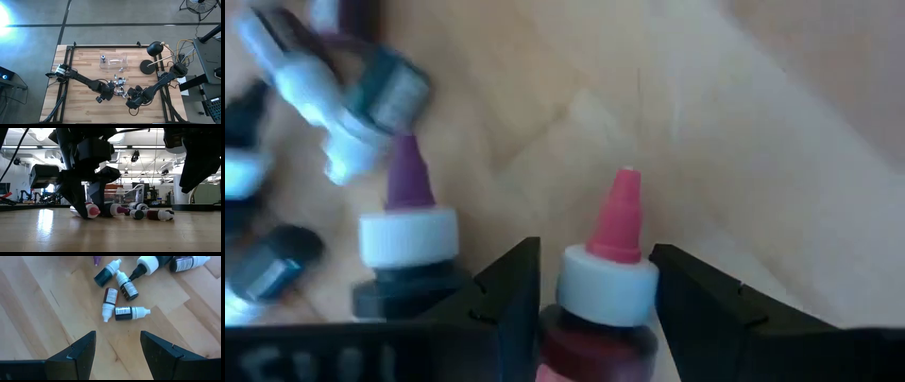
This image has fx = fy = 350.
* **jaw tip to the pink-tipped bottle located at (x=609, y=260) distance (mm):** 23
